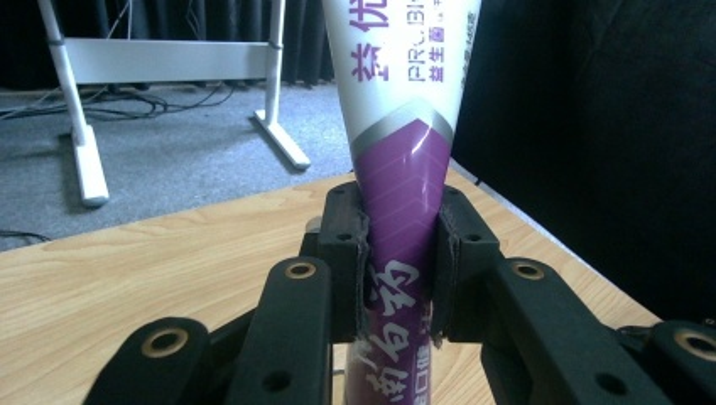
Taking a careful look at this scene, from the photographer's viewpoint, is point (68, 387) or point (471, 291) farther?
point (68, 387)

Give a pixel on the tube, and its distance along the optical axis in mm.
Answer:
(404, 169), 84 mm

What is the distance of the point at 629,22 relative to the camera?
0.97m

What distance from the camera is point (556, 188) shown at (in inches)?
47.92

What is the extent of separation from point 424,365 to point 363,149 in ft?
0.19

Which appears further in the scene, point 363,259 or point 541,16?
point 541,16

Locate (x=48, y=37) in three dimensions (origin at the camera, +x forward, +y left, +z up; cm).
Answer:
(112.7, 96.0, 51.1)

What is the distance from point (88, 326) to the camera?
0.849 feet

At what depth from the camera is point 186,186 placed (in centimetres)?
132.2

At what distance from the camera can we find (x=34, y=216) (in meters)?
1.08

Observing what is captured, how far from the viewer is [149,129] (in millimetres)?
1562

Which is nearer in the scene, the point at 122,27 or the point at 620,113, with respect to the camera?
the point at 620,113

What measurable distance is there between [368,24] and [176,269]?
0.983 ft

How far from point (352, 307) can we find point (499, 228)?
41.7cm

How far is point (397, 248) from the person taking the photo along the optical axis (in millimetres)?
87

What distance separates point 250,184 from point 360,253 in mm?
1397

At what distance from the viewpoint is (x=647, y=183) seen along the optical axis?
1.00 m

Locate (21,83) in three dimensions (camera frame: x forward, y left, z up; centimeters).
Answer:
(158.0, 146.1, 51.8)
